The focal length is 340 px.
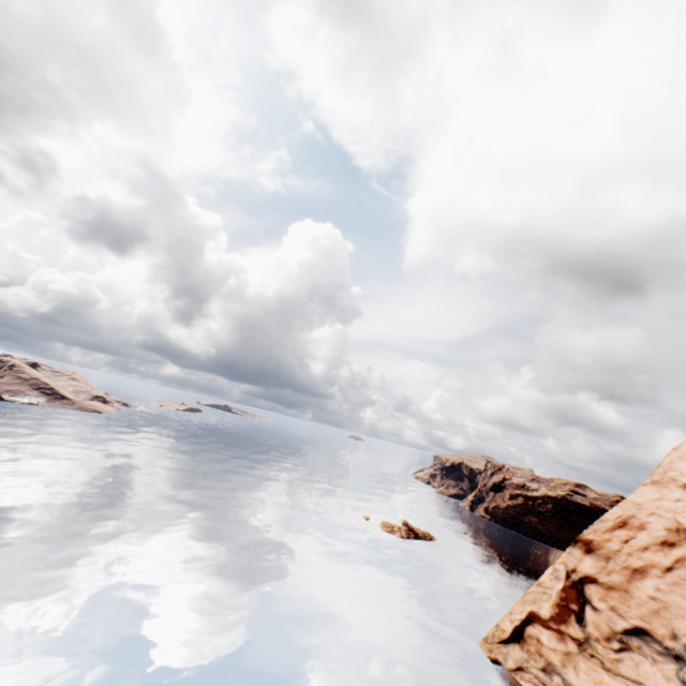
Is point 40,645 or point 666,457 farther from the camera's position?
point 666,457

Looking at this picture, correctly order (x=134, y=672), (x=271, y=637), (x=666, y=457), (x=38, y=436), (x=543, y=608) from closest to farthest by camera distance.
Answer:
(x=134, y=672)
(x=271, y=637)
(x=543, y=608)
(x=666, y=457)
(x=38, y=436)

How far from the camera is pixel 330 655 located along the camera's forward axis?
2619cm

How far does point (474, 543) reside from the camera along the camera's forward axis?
6619 centimetres

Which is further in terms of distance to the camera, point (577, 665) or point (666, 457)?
point (666, 457)

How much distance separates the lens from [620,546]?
1384 inches

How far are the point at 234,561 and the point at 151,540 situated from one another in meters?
9.18

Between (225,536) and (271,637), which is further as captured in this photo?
(225,536)

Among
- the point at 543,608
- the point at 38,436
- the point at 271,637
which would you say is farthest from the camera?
the point at 38,436

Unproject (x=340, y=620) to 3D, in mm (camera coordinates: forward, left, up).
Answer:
(31000, 242, -25042)

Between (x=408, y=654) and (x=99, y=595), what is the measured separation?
25.3 meters

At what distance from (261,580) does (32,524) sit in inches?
928

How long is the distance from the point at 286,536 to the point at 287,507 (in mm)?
13538

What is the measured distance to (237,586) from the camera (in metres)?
32.2

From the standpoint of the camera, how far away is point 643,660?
28.8 m

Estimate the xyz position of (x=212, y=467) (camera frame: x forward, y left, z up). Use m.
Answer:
(75.88, 28.81, -27.62)

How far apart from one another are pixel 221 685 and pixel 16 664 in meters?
11.5

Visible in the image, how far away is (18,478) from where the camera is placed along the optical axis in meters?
44.7

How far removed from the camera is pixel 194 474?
6706 centimetres

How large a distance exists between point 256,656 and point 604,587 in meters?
33.5

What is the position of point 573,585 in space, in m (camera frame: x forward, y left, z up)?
(35.38, -23.82, -25.04)

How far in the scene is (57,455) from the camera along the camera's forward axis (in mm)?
58406

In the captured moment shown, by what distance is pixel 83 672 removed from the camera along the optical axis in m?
19.8
